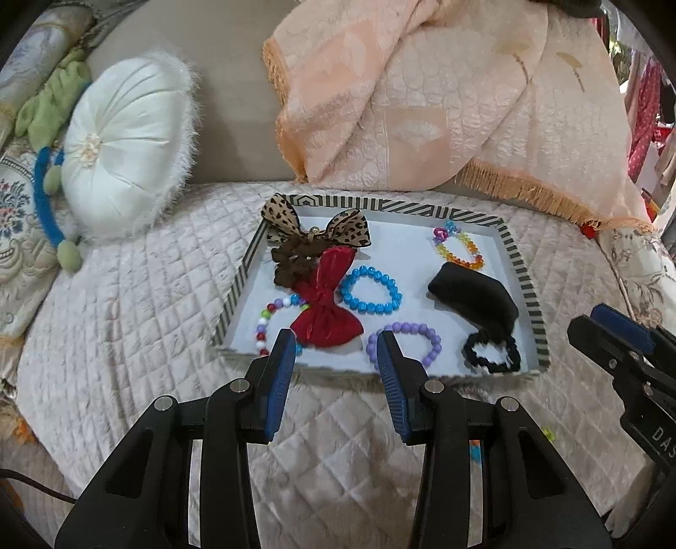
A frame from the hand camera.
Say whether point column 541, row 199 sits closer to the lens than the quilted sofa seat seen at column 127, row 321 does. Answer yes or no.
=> no
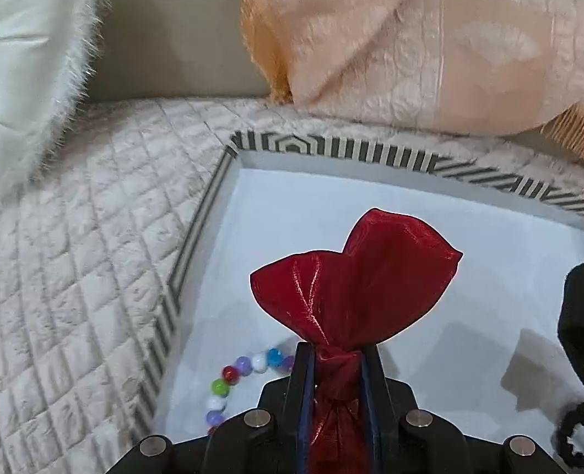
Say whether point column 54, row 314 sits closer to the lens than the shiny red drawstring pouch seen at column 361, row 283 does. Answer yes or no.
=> no
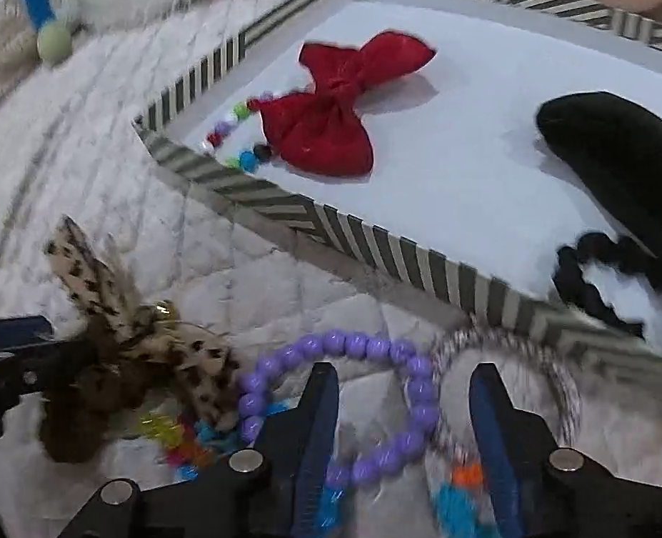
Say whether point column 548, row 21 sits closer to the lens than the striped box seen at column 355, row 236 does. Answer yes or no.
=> no
